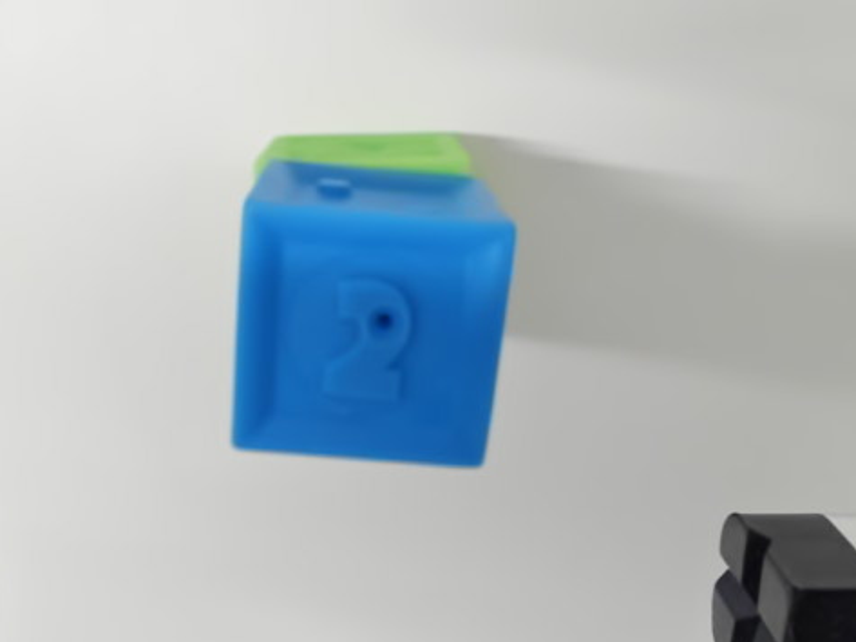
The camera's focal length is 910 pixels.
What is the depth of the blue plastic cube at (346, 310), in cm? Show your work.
True size ≈ 5.2 cm
Edges: (239, 302), (504, 324)
Apparent size = √((504 - 239)² + (324 - 302)²) = 266 px
Distance from the camera = focal length × true size / apparent size = 910 × 5.2 / 266 = 17.8 cm
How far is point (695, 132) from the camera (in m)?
0.270
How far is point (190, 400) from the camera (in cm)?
29.4
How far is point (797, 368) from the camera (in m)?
0.290
